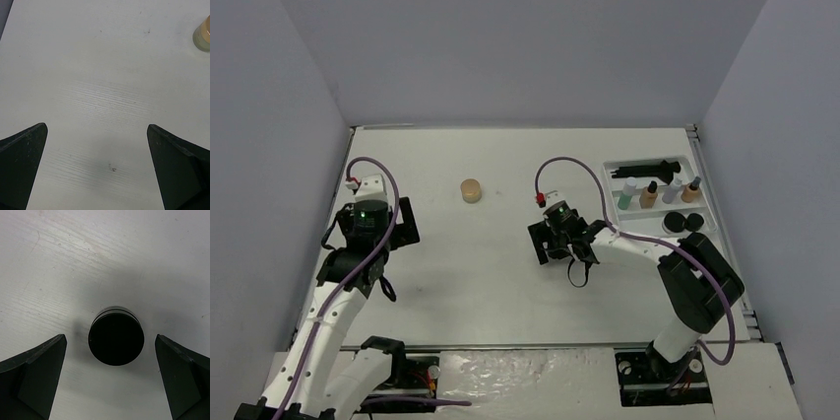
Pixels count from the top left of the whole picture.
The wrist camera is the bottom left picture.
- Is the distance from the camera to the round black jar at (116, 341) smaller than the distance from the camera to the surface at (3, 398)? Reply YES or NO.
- NO
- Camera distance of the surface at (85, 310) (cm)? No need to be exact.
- 16 centimeters
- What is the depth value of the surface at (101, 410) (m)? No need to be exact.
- 0.19 meters
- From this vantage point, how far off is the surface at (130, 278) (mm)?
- 156 millimeters
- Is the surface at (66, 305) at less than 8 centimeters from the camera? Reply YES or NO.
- NO
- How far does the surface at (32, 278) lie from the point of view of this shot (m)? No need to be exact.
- 0.16 meters
